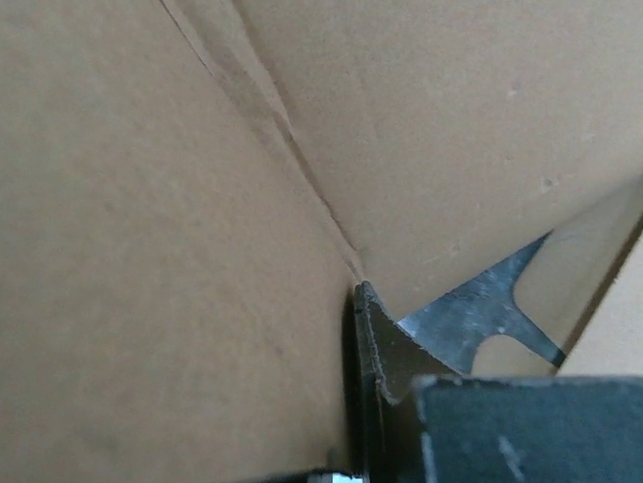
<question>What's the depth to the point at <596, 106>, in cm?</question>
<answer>15 cm.</answer>
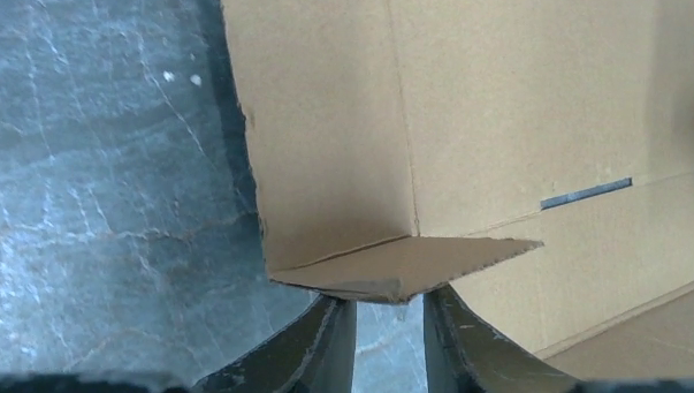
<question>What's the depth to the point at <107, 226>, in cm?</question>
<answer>14 cm.</answer>
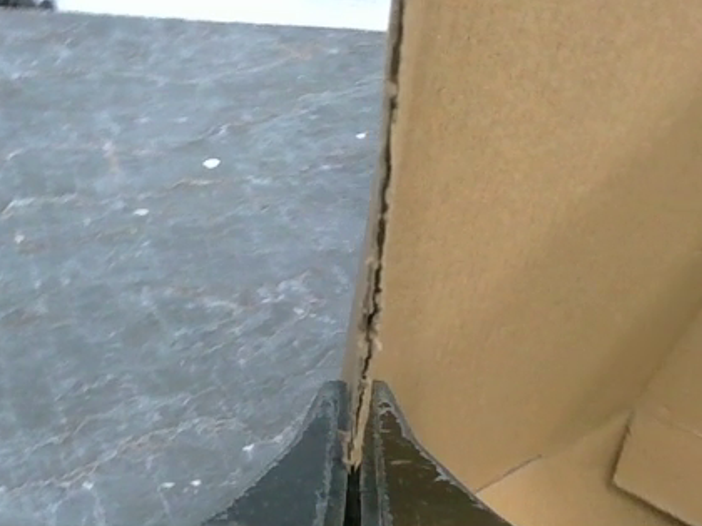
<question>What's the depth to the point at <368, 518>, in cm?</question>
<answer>8 cm.</answer>
